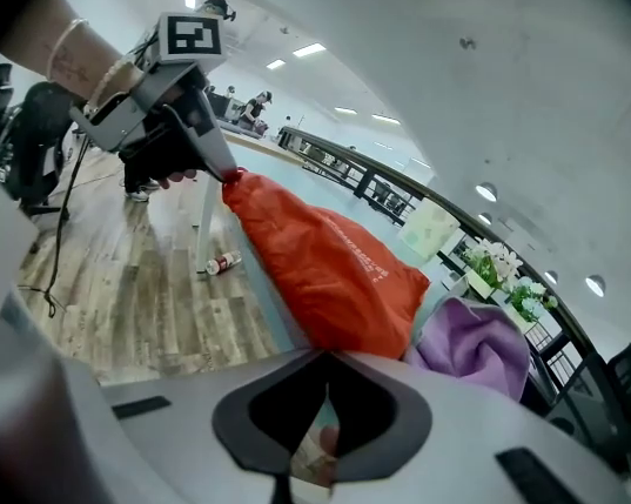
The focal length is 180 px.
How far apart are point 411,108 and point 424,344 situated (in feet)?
11.64

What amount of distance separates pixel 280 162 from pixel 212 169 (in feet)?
2.26

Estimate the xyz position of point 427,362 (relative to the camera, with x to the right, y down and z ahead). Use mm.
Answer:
(120, 120, 149)

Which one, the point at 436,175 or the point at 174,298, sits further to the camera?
the point at 436,175

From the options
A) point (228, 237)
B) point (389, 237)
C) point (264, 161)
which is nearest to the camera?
point (389, 237)

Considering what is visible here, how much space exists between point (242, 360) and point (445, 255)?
3.602 ft

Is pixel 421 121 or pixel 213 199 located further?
pixel 421 121

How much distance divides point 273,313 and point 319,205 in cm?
36.0

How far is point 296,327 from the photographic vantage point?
0.13 meters

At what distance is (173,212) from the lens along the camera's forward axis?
1.30 metres

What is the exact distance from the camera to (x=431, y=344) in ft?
0.51

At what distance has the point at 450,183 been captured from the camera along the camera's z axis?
4.17 meters

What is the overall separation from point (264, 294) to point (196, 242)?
1.32 m

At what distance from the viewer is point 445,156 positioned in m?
3.28

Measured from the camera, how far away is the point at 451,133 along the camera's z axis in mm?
2649

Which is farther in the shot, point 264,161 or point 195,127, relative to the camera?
point 264,161

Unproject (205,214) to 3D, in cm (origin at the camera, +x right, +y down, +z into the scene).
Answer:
(-55.2, -19.1, 81.1)

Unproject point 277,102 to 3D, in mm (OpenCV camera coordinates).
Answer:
(-1171, -4371, 4333)

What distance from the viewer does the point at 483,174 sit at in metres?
3.18

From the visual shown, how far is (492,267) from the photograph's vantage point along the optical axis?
344mm

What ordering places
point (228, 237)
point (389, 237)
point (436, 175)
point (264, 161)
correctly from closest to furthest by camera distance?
point (389, 237) < point (264, 161) < point (228, 237) < point (436, 175)

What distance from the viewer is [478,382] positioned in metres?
0.10

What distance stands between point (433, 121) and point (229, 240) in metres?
3.83
